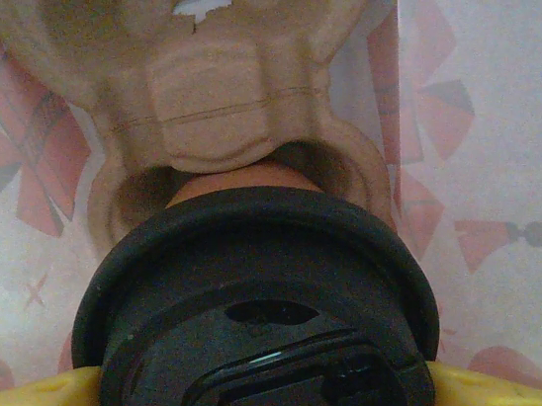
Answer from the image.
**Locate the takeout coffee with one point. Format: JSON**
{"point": [255, 335]}

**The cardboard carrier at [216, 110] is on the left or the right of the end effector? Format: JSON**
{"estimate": "left"}

